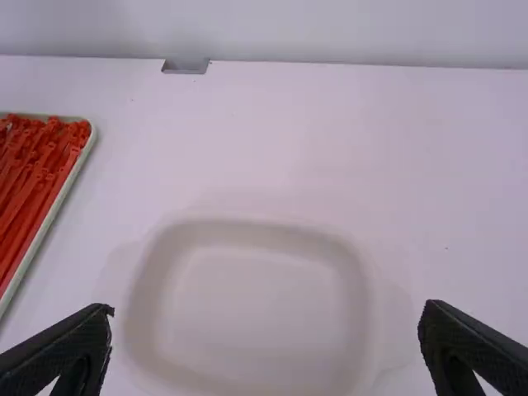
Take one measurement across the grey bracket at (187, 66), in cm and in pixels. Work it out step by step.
True span: about 6.7 cm
Endpoints: (162, 66), (207, 66)
Apparent span = 207 - 162 = 45 px
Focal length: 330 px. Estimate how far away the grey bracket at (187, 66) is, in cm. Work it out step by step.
Depth = focal length * true span / apparent span = 330 * 6.7 / 45 = 49.1 cm
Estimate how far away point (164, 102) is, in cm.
41.9
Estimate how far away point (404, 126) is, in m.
0.38
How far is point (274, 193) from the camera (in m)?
0.34
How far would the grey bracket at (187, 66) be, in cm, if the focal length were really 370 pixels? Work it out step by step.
Depth = focal length * true span / apparent span = 370 * 6.7 / 45 = 55.1 cm
